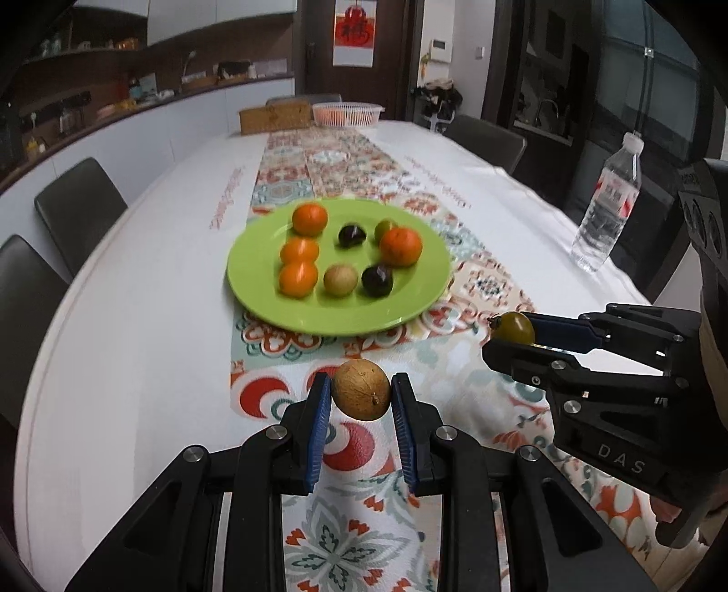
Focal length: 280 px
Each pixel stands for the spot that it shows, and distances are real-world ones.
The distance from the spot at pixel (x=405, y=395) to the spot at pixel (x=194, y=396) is 16.1 cm.
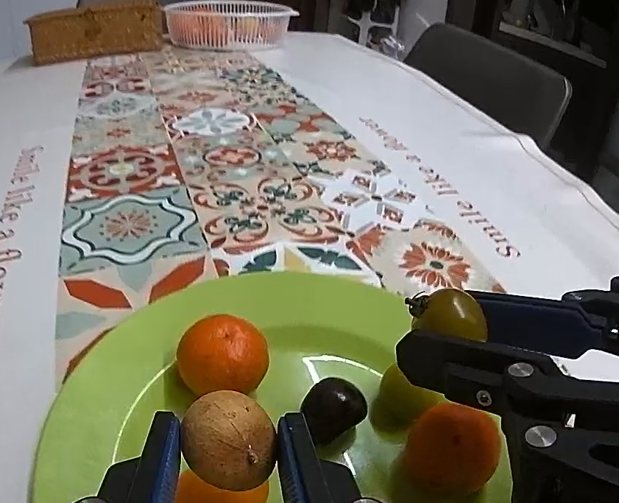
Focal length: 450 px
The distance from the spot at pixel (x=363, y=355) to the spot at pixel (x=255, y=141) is 27.9 cm.
